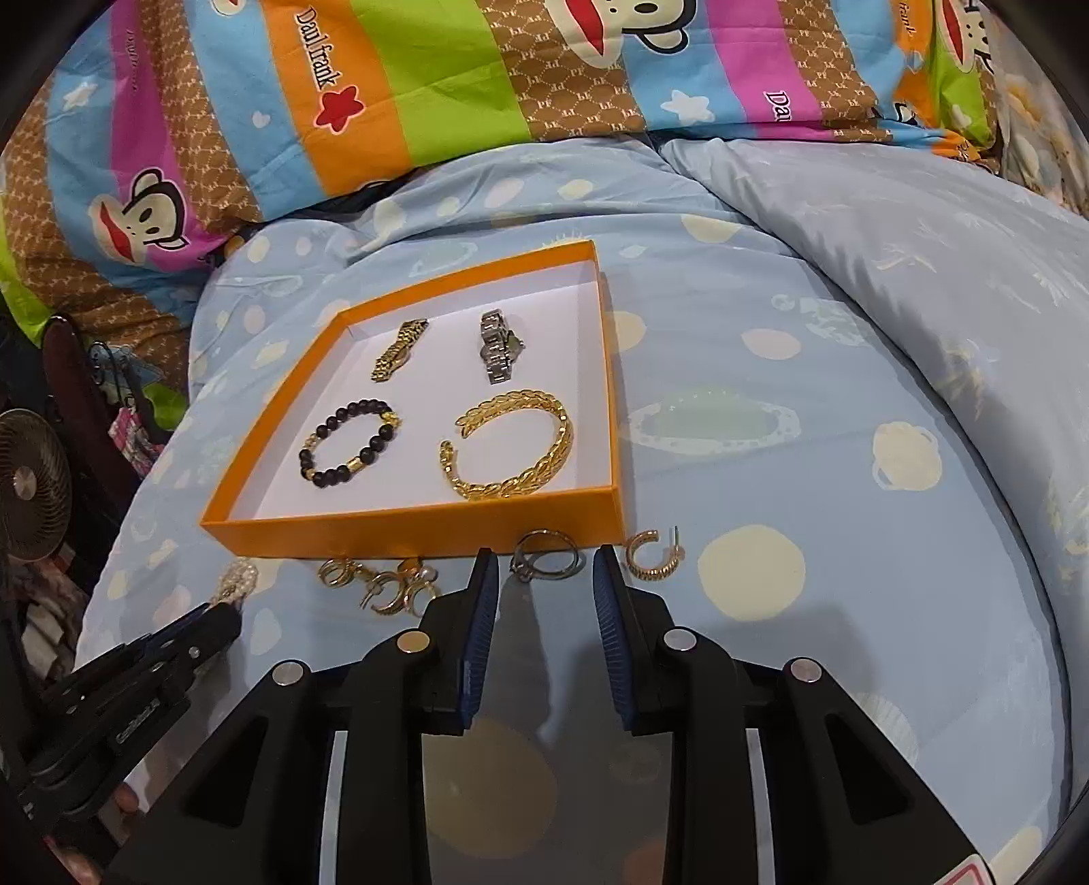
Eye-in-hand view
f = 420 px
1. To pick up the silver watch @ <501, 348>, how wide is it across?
Probably around 2.3cm.
